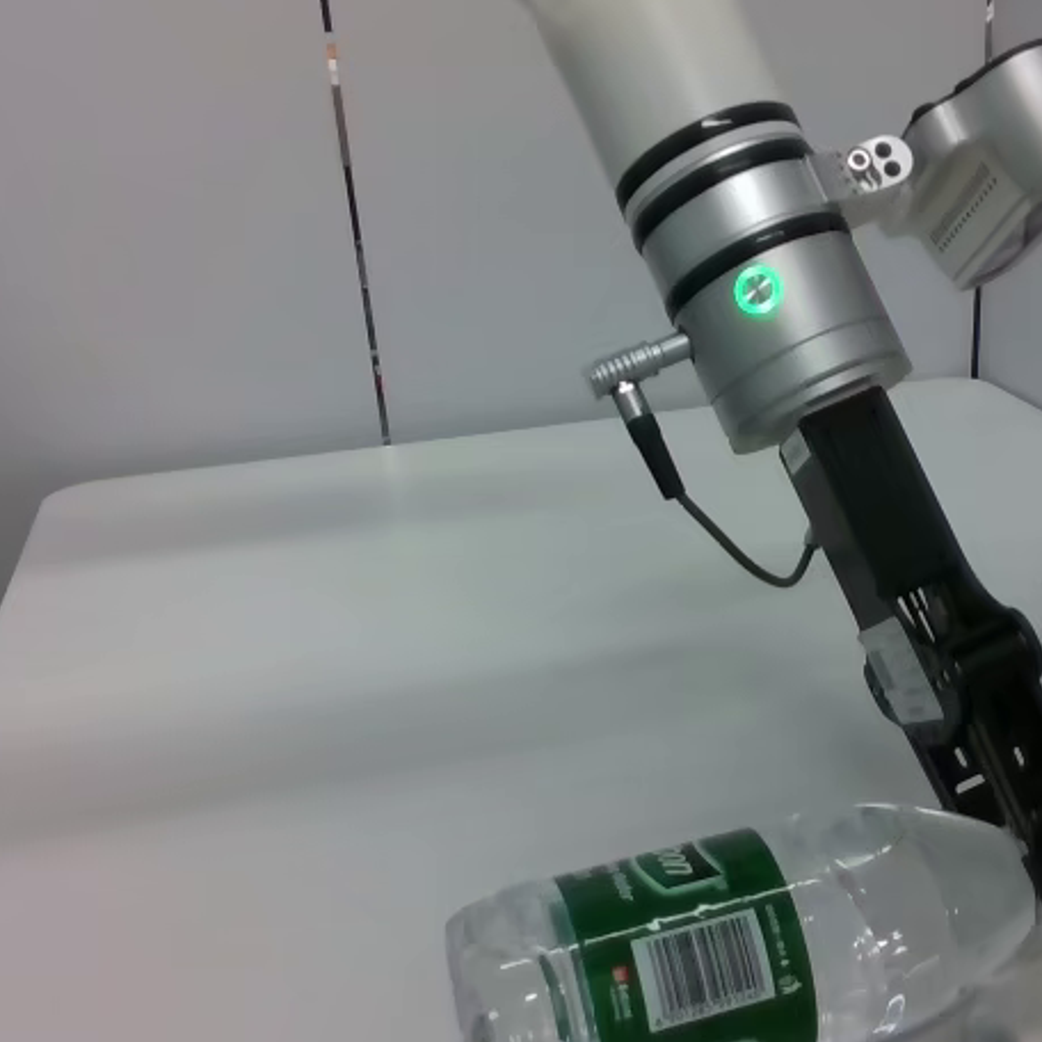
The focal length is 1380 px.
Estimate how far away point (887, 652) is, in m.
0.394
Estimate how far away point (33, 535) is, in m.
0.751
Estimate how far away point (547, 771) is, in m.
0.512
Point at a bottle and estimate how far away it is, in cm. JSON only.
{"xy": [736, 958], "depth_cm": 33.4}
